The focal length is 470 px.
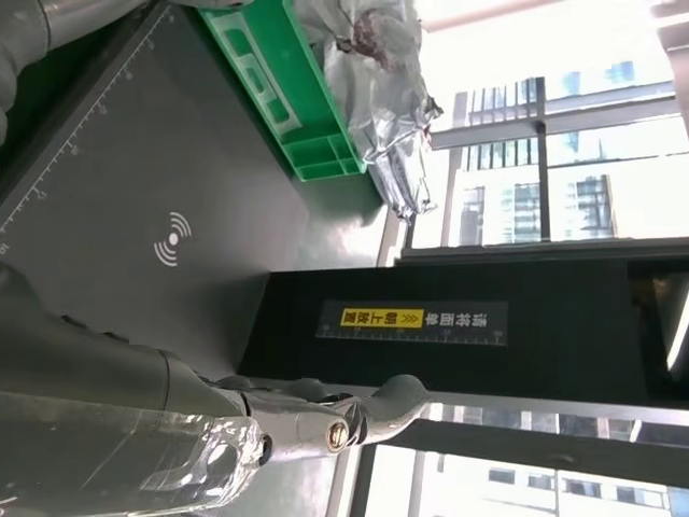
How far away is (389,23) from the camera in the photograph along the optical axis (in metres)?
0.749

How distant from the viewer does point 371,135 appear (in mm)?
762

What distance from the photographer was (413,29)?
0.769m

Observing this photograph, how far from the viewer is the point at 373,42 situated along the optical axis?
0.756m
